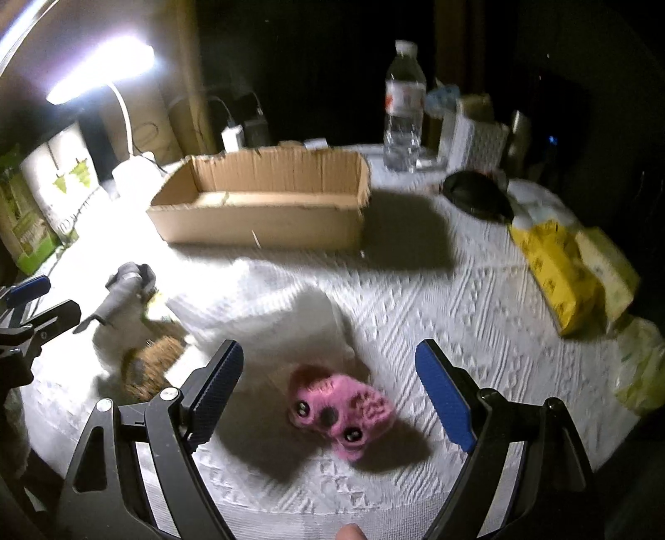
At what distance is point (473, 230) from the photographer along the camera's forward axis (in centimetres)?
29.8

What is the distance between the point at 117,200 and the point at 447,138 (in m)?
0.662

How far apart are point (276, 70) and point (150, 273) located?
55.0cm

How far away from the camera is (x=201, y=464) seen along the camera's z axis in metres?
0.135

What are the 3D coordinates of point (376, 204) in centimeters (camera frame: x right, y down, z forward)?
(6.4, -9.0, 33.5)

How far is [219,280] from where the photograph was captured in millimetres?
165

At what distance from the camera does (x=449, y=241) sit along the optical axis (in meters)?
0.286

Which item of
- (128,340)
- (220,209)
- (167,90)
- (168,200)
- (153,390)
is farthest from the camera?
(167,90)

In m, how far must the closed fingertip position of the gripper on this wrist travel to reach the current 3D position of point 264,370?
0.061

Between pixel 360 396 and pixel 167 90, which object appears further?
pixel 167 90

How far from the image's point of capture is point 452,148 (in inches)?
14.61

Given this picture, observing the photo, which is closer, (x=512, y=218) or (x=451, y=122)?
(x=512, y=218)

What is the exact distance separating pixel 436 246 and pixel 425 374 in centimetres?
20.8

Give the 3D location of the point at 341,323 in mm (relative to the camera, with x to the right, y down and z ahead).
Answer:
(10, 45, 218)

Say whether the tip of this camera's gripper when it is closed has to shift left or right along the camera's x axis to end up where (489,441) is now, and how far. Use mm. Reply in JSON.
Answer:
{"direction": "right", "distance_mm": 43}

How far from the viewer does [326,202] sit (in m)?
0.331

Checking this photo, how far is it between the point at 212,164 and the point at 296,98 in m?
0.360

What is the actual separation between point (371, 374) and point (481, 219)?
0.269 meters

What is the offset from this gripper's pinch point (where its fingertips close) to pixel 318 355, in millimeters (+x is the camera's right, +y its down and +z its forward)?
(-9, 24, 47)

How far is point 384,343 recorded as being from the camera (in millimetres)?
206

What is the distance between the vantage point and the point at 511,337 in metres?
0.198

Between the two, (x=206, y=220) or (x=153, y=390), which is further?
(x=206, y=220)

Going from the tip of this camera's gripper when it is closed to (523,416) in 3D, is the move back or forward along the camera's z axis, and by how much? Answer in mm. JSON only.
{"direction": "back", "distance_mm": 73}

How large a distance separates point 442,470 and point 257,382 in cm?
15.2

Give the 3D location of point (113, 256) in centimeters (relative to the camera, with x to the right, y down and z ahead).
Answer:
(-32.1, -2.1, 28.0)

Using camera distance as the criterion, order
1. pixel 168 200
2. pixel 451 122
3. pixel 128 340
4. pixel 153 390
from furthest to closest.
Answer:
pixel 451 122 > pixel 168 200 > pixel 128 340 > pixel 153 390

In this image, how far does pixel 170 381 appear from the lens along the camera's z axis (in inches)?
5.67
